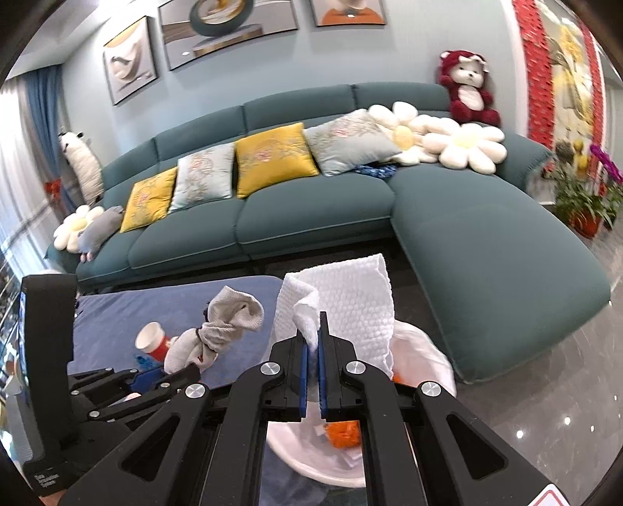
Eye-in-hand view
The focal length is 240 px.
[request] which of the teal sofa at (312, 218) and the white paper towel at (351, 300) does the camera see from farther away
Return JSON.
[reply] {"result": "teal sofa"}
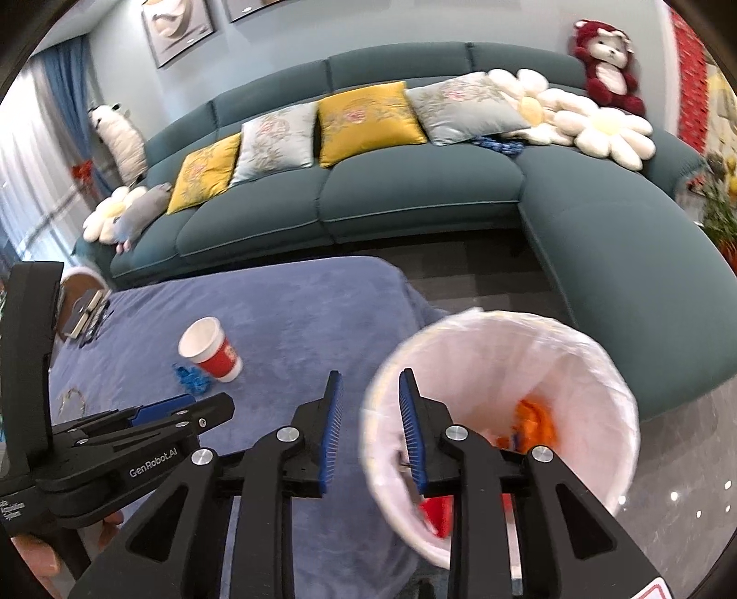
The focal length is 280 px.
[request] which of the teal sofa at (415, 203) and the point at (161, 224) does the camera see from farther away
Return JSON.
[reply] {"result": "point at (161, 224)"}
